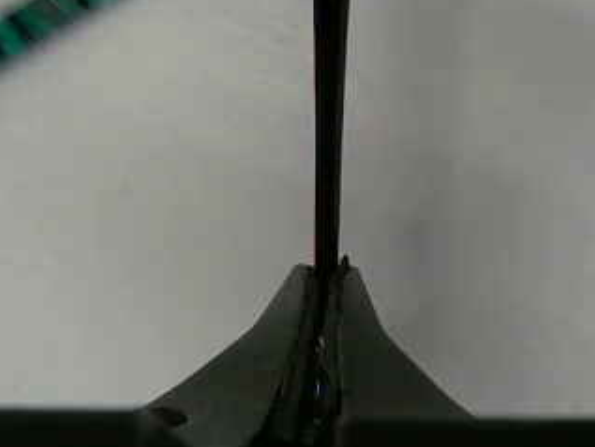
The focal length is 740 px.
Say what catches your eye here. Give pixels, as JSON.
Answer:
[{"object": "black spoon", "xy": [333, 21]}]

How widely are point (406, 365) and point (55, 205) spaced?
17.9cm

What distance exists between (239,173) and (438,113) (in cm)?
6.3

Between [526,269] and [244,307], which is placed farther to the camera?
[244,307]

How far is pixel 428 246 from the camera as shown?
0.721 ft

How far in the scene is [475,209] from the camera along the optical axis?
0.211m

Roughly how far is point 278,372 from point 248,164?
137 millimetres

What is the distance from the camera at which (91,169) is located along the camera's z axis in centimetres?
23.6

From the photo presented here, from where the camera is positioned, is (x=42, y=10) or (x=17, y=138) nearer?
(x=42, y=10)

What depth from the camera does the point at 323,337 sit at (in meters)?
0.105

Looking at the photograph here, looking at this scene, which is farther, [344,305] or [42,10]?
[42,10]

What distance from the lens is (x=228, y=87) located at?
213 millimetres

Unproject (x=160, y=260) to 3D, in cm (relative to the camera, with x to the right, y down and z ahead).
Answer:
(-4.4, 1.2, 24.5)

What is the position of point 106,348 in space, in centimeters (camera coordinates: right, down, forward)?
(-6.7, 4.4, 26.7)

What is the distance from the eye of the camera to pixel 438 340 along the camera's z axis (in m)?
0.233

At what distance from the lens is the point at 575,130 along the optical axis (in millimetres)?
194

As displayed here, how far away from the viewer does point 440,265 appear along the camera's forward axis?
0.222 meters
